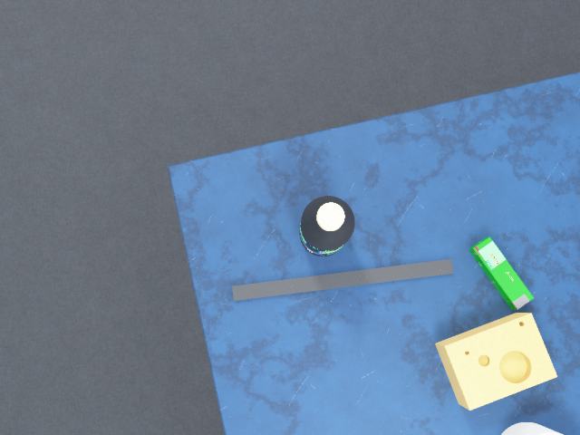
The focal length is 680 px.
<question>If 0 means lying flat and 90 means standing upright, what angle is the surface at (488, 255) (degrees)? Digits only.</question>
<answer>0</answer>
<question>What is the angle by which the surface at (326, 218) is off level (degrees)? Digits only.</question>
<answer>0</answer>
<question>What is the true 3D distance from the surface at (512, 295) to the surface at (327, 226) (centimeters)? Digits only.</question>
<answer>30.3</answer>
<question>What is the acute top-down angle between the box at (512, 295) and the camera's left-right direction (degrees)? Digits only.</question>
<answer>56</answer>
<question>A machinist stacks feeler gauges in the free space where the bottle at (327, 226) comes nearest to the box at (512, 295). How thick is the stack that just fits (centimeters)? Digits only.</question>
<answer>16.5</answer>
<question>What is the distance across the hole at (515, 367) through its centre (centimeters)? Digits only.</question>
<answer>4.0</answer>
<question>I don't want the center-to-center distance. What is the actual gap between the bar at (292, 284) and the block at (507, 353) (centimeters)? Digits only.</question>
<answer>7.7</answer>
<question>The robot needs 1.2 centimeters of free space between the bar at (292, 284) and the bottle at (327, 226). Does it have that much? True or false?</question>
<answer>True</answer>
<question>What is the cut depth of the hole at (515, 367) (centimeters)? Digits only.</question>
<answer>1.7</answer>
